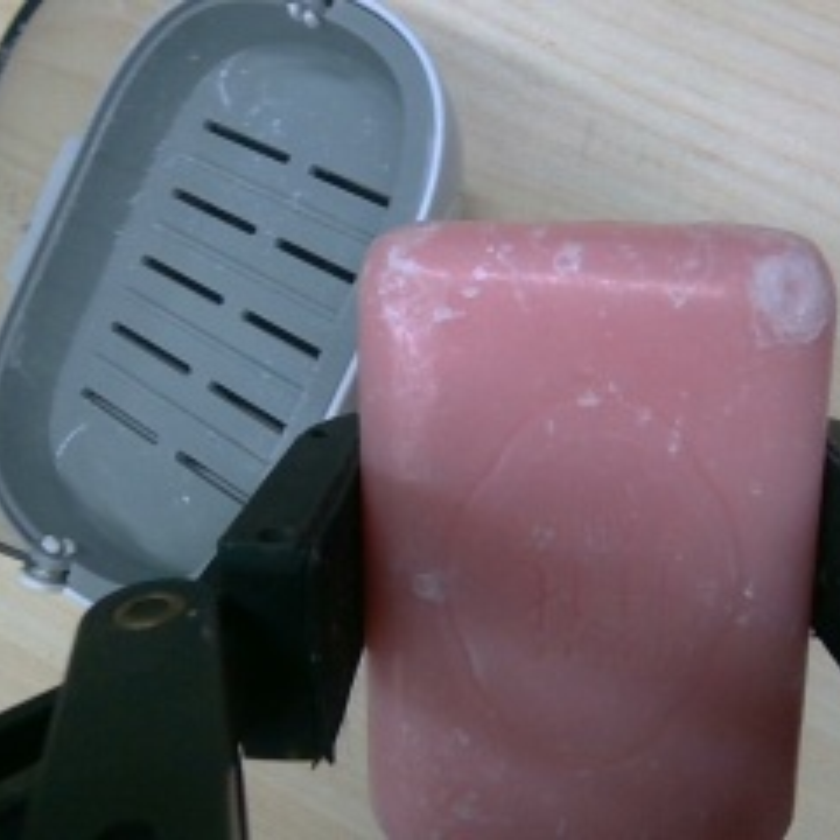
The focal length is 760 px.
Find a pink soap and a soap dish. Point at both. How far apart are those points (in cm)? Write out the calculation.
Pink soap: at (593, 358), depth ≈ 7.7 cm
Soap dish: at (176, 236), depth ≈ 16.9 cm
Gap across the image ≈ 9.0 cm
Depth gap = 16.9 - 7.7 = 9.2 cm
Total distance = sqrt(gap across the image^2 + depth gap^2) = sqrt(9.0^2 + 9.2^2) = 12.9 cm
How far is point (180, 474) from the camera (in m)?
0.162
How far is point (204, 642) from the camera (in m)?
0.064
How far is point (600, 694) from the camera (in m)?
0.082
